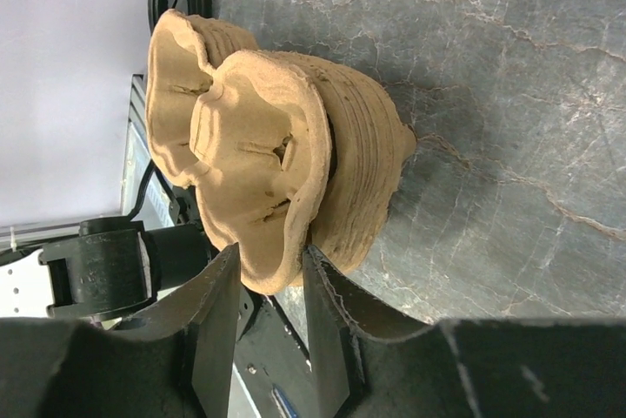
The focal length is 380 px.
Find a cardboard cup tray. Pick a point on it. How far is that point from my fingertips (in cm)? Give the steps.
Where the fingertips would meet: pixel (270, 252), depth ≈ 15.0 cm
Cardboard cup tray: pixel (256, 174), depth ≈ 22.5 cm
Forward = object depth - fingertip depth = 22.5 - 15.0 = 7.5 cm
Right of the fingertips ≈ -1.0 cm
Down from the fingertips ≈ -3.8 cm
Straight-line distance = sqrt(forward^2 + right^2 + down^2) = sqrt(7.5^2 + (-1.0)^2 + (-3.8)^2) = 8.5 cm
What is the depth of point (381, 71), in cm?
20.9
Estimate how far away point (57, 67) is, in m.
0.50
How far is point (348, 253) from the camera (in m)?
0.17
